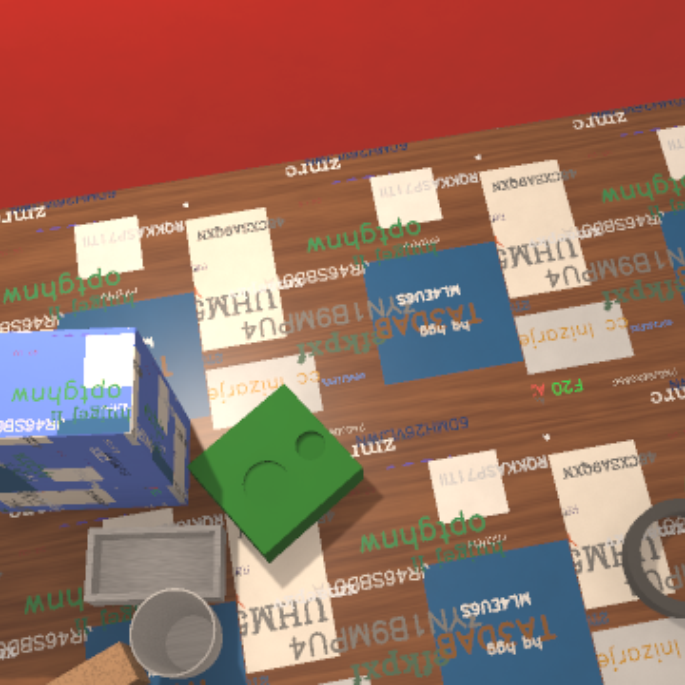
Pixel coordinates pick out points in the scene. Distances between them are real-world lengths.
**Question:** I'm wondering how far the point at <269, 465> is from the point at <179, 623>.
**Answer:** approx. 6.0 inches

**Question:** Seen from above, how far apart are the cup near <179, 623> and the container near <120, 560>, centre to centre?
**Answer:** approx. 2.7 inches

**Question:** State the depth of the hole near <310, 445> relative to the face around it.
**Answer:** approx. 0.3 inches

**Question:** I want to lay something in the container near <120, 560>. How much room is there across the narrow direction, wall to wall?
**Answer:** approx. 1.9 inches

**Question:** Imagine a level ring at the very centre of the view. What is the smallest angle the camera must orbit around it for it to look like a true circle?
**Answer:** approx. 20 deg

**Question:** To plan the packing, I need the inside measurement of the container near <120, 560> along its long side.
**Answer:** approx. 4.0 inches

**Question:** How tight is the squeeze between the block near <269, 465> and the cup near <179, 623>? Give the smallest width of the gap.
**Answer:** approx. 2.4 inches

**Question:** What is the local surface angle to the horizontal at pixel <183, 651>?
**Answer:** approx. 0 deg

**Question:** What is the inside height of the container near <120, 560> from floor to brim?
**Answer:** approx. 1.1 inches

